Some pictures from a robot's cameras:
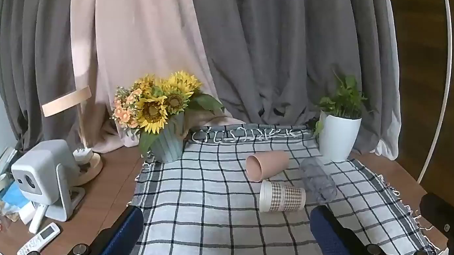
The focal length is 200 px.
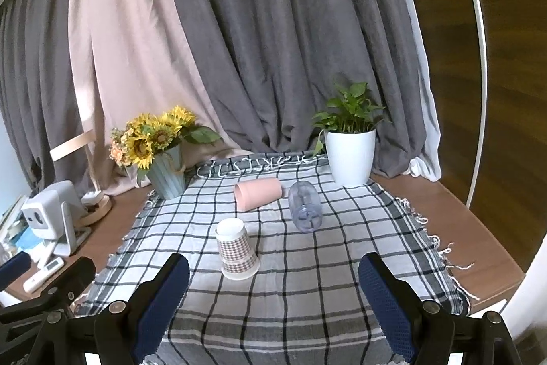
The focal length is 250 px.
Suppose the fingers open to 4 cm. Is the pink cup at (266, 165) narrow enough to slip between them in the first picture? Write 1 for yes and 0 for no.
0
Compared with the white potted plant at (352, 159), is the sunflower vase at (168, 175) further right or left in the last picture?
left
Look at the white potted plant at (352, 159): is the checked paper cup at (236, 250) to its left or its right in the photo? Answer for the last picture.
left
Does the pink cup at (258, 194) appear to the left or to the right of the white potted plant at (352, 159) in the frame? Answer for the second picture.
left
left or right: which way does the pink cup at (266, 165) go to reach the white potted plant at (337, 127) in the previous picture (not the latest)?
right
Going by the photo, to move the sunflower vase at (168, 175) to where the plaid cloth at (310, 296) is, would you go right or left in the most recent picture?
right
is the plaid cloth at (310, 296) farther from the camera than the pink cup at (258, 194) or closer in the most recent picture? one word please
closer
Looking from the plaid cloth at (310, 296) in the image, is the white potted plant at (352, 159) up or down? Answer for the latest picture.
up
